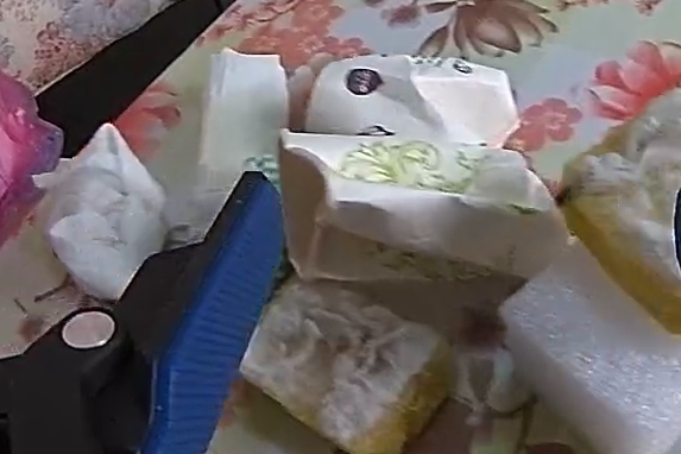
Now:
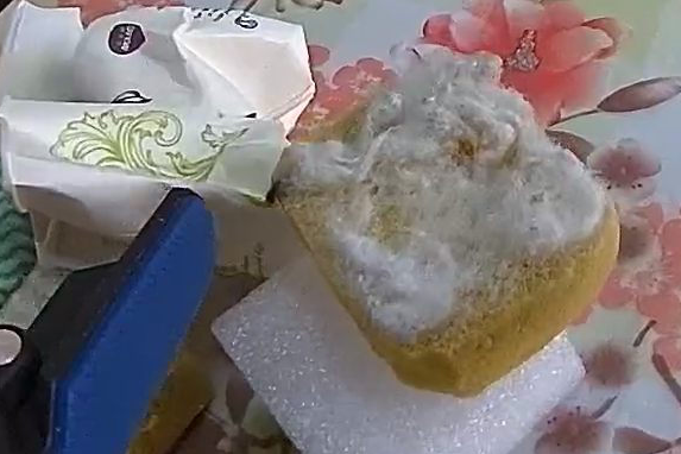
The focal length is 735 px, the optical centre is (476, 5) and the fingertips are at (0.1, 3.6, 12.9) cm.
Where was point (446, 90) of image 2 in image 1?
out of view
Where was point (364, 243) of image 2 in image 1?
[651, 225]
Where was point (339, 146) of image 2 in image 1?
[618, 157]
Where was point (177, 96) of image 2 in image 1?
[419, 130]
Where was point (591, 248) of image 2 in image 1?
out of view
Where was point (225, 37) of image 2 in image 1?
[445, 80]
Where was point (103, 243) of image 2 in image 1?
[378, 252]
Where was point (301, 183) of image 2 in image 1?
[593, 186]
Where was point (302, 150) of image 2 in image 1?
[591, 161]
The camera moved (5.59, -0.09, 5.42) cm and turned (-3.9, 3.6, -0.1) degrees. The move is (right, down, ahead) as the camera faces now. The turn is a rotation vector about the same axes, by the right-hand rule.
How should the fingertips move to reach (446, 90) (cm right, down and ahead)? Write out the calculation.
Same point in image 1: out of view, so can't triangulate
Depth ~ 15.7 cm
Right of the camera = (x - centre x) * depth / focal length = (446 - 476) * 15.7 / 735 = -0.6 cm
Down from the camera = (y - centre y) * depth / focal length = (90 - 5) * 15.7 / 735 = 1.8 cm
From the fingertips = (right, down, depth) - fingertips = (-0.6, 1.8, 15.7) - (0.1, 3.6, 12.9) = (-0.7, -1.8, 2.8) cm
Would closing now pinch that exact spot? no
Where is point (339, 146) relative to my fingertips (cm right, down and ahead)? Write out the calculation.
Same point in image 1: (618, 157)
Lens distortion: small
With the camera's turn undone = (618, 157) rotated by (3.9, -3.6, 0.1) degrees = (569, 104)
Parallax in x = 569 - 339 = 230 px
Pixels from centre = 569 - 476 = 93 px
Depth = (focal length * move right - pixels from centre * move ahead) / parallax = (735 * 5.59 - 93 * 5.42) / 230 = (4108.65 - 504.06) / 230 = 3604.59 / 230 = 15.7 cm
Right of the camera = (x - centre x) * depth / focal length = (339 - 476) * 15.7 / 735 = -2.9 cm
Down from the camera = (y - centre y) * depth / focal length = (146 - 5) * 15.7 / 735 = 3.0 cm
From the fingertips = (right, down, depth) - fingertips = (-2.9, 3.0, 15.7) - (0.1, 3.6, 12.9) = (-3.0, -0.6, 2.8) cm
Would closing now pinch that exact spot? no
